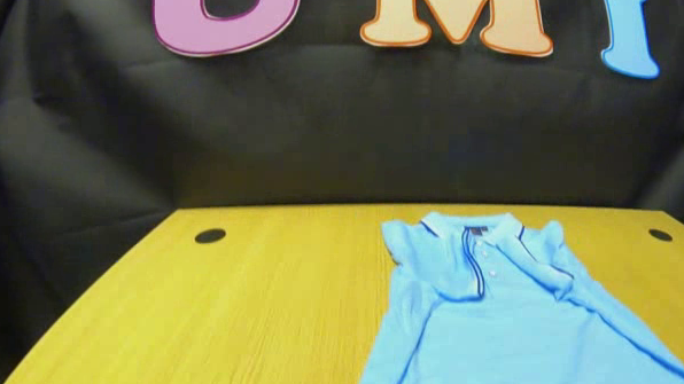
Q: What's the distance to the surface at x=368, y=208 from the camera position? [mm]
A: 657
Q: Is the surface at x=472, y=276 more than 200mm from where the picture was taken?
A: yes
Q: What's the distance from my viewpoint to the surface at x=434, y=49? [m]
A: 0.552
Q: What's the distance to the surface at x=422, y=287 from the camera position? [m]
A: 0.373
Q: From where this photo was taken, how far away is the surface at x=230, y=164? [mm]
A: 656
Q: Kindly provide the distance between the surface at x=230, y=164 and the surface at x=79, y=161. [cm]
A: 32.8
